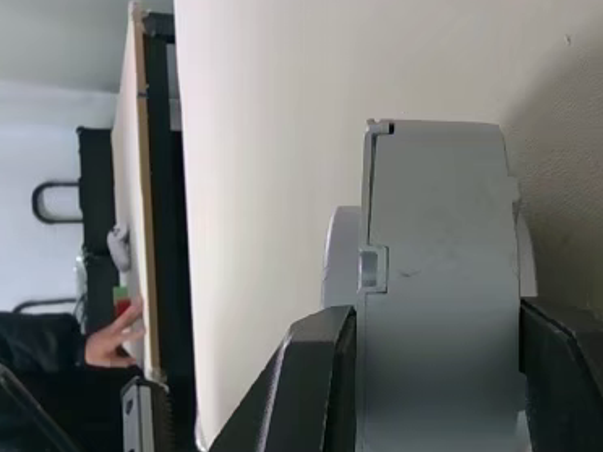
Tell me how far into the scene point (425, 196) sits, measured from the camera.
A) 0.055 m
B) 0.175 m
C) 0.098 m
C)
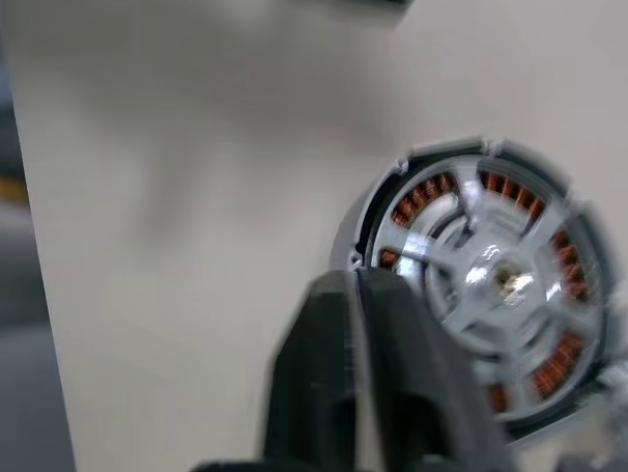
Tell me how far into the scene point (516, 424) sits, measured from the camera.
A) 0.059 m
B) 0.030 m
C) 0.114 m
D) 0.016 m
C)
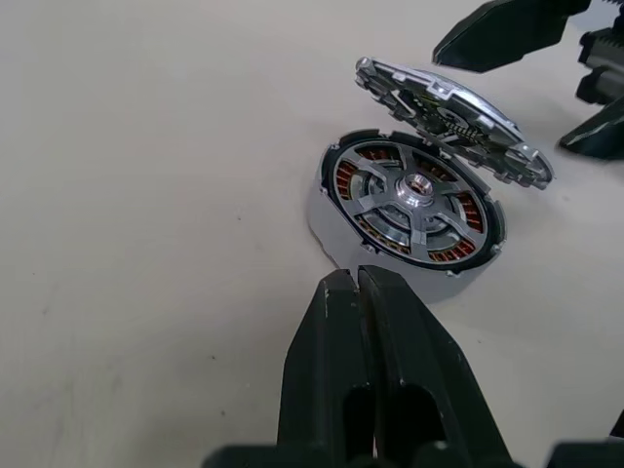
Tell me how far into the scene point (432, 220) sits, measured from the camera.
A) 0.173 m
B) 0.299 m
A)
